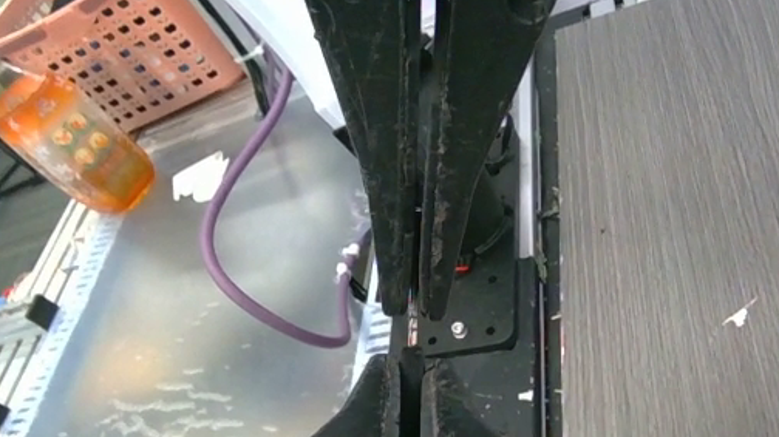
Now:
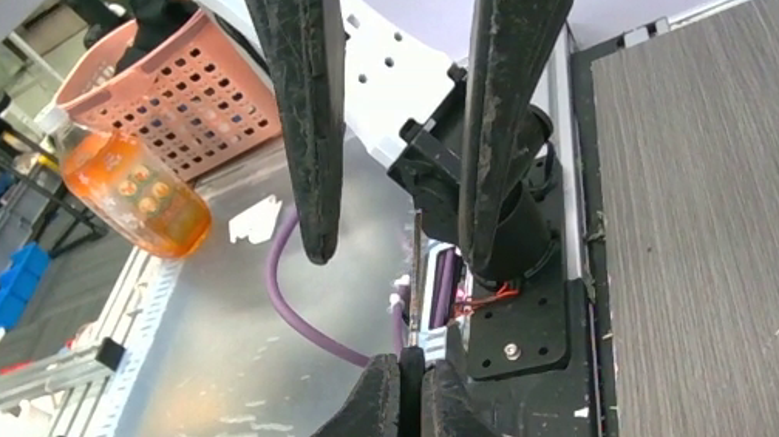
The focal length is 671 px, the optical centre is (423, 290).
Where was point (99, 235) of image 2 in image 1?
[41, 180]
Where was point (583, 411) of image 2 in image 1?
[527, 394]
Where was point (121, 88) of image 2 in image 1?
[57, 28]
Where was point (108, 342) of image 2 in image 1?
[40, 299]
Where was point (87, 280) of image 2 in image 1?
[28, 226]
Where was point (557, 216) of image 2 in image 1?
[511, 191]
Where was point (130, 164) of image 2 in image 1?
[66, 111]
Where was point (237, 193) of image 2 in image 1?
[182, 148]
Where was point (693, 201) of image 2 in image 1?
[649, 183]
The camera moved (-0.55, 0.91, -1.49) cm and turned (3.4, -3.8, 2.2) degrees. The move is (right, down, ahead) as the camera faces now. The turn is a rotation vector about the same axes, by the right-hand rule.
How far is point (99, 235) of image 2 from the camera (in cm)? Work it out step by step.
In image 1: (41, 180)
Lens distortion: small
With the camera's turn undone = (41, 180) rotated by (-3.4, 3.8, -2.2) degrees = (97, 237)
Shift in x = 97 - 99 = -2 px, too small to triangulate
Depth ≈ 315.4 cm
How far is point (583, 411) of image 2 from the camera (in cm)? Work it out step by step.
In image 1: (527, 394)
Lens distortion: small
With the camera's turn undone = (527, 394) rotated by (-3.4, 3.8, -2.2) degrees = (579, 432)
Shift in y = 432 - 411 = 21 px
Pixels from centre = 432 - 290 = 142 px
Depth = (focal length * move down - pixels from centre * move ahead) / shift = (671 * 0.91 - 142 * (-1.49)) / 21 = (610.61 - (-211.58)) / 21 = 822.19 / 21 = 39.2 cm
